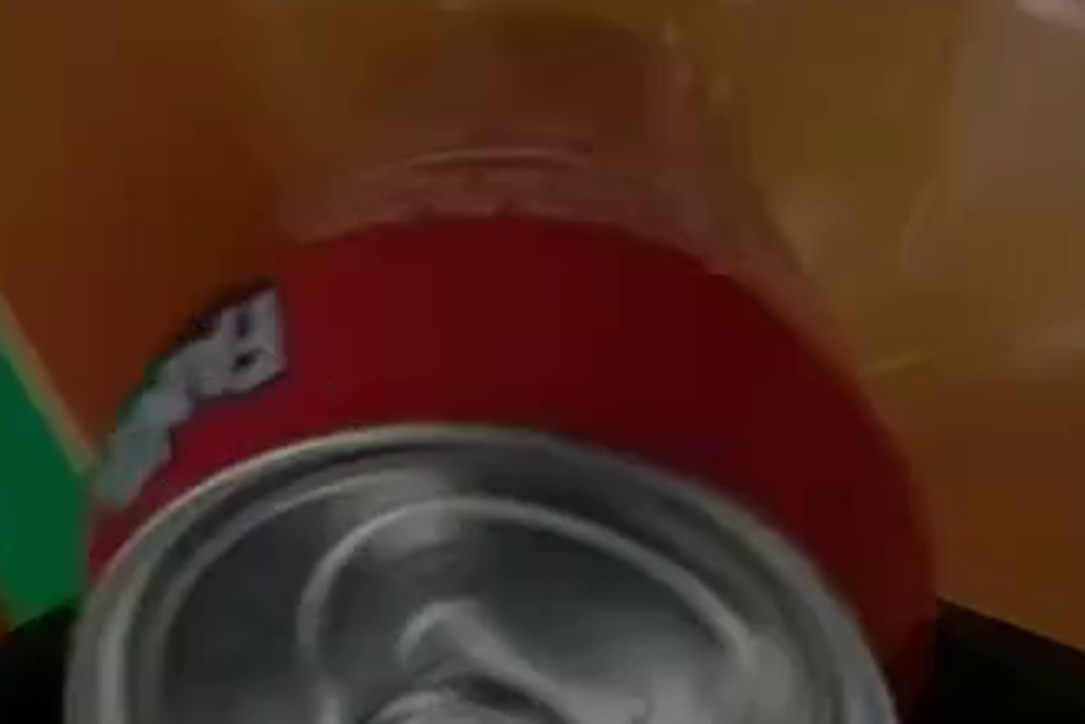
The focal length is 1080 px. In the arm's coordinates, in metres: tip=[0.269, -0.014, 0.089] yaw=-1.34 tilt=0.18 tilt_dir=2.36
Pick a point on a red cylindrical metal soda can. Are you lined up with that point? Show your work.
Red cylindrical metal soda can: at (501, 566)
Spot straight below the gripper: (486, 642)
Error right in the image ≈ 0.002 m
Error up in the image ≈ 0.026 m
Image right, in the arm's axes = (cos(yaw), sin(yaw)) = (cos(-1.34), sin(-1.34)) = (0.229, -0.973)
Image up, in the arm's axes = (-sin(yaw), cos(yaw)) = (0.973, 0.229)
Move = error right × image right + error up × image up = 0.002 × (0.229, -0.973) + 0.026 × (0.973, 0.229) = (0.026, 0.004) m
Target = tip + move = (0.269, -0.014) + (0.026, 0.004) = (0.295, -0.010) m
Length of the move = √(0.026² + 0.004²) = 0.026 m
Lined up (within 0.02 m)? 0.026 ≥ 0.02, so no
